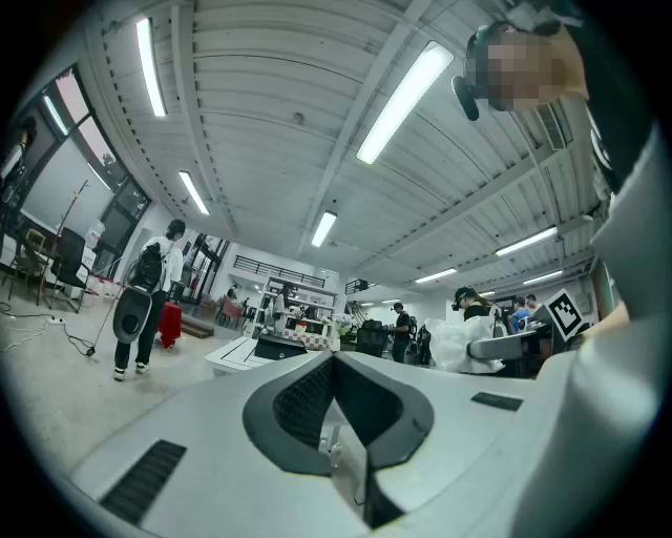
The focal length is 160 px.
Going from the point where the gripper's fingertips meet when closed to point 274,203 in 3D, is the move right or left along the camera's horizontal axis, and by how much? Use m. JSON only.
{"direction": "left", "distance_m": 1.220}

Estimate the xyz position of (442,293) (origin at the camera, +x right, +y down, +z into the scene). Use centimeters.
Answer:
(369.4, 88.4, 494.0)

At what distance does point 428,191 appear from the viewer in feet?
6.605

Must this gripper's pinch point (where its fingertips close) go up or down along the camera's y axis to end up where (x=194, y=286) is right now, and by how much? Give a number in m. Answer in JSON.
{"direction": "down", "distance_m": 0.640}

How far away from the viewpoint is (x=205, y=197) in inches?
109.69

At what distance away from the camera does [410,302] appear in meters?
5.307

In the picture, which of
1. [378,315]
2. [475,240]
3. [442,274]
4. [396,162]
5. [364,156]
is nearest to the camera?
[364,156]

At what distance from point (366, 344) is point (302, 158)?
2.921 m

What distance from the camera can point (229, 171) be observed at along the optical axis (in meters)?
2.143

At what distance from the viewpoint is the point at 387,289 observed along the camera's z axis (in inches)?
220.19

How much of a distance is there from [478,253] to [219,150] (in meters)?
5.507

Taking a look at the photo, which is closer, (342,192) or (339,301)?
(342,192)

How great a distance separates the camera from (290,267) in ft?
20.041

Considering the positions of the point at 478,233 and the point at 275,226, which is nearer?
the point at 478,233

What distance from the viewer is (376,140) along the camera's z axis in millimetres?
1203

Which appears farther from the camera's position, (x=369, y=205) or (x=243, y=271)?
(x=243, y=271)

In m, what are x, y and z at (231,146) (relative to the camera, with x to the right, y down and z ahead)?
(-1.512, -1.751, 1.692)

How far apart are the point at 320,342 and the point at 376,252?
2584mm

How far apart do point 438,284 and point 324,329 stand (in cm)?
432.4

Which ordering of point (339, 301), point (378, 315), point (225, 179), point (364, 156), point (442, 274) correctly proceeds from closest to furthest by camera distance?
point (364, 156)
point (225, 179)
point (442, 274)
point (339, 301)
point (378, 315)

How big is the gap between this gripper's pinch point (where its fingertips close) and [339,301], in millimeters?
4527

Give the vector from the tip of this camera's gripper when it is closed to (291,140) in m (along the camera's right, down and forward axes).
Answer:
(-0.580, -1.662, 1.522)

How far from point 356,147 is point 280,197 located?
5.309 ft

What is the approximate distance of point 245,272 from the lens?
5809mm

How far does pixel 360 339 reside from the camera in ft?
8.076

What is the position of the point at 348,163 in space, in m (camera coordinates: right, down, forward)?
(0.145, -1.388, 1.869)

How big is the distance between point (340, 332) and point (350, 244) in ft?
9.910
